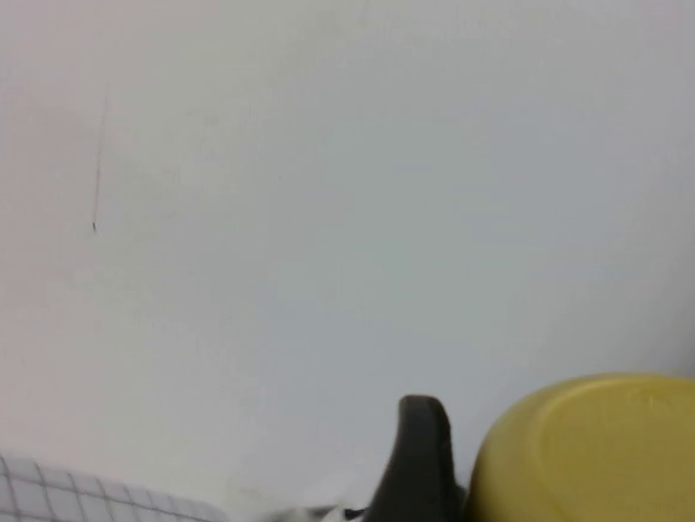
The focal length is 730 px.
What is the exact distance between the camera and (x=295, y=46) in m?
0.651

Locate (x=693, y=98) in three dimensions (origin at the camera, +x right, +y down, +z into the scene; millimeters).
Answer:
(495, -233, 1056)

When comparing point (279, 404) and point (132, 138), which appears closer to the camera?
point (132, 138)

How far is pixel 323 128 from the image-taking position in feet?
2.381

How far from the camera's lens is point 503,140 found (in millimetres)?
885

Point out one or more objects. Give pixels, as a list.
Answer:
- cup [609, 465]

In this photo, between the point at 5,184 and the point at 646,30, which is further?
the point at 646,30

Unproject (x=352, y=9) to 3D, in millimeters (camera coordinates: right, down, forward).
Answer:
(5, -224, 659)

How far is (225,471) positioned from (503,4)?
669 millimetres

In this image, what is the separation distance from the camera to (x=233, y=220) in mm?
736

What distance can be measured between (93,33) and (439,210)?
0.470 metres

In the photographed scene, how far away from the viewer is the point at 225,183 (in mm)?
703

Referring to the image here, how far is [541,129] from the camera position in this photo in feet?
2.987

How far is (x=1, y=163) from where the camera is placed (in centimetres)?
58.0

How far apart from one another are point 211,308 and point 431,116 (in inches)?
12.43

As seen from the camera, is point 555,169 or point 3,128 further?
point 555,169

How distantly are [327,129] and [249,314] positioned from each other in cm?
23.7

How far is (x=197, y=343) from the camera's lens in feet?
2.674
